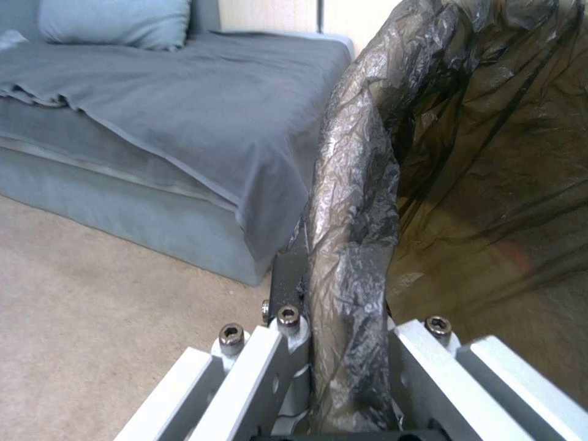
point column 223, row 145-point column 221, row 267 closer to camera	Point column 223, row 145.
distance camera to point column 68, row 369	0.542m.
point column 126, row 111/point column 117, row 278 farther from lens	Point column 117, row 278.
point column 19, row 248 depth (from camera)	0.763m.
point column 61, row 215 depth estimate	0.876m.
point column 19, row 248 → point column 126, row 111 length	0.463m.
